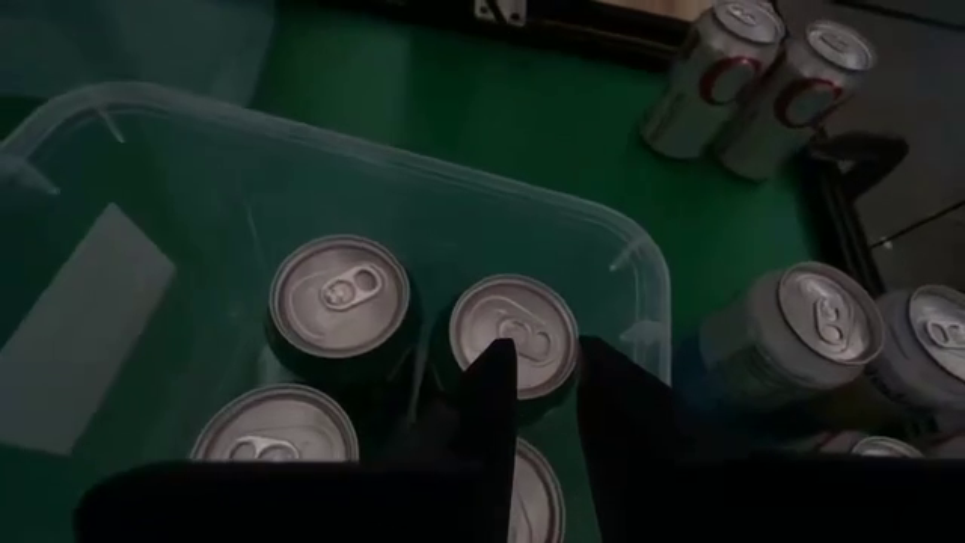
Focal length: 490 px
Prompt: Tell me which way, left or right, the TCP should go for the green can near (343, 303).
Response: My answer: left.

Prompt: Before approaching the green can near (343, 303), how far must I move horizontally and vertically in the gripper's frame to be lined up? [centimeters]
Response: Go 6.8 centimeters left and 2.4 centimeters down.

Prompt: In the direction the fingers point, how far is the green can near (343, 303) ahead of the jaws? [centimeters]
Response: That'd be 8.3 centimeters.

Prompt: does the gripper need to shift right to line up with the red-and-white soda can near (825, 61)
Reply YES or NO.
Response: YES

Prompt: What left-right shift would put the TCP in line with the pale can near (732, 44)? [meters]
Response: It's 0.166 meters right.

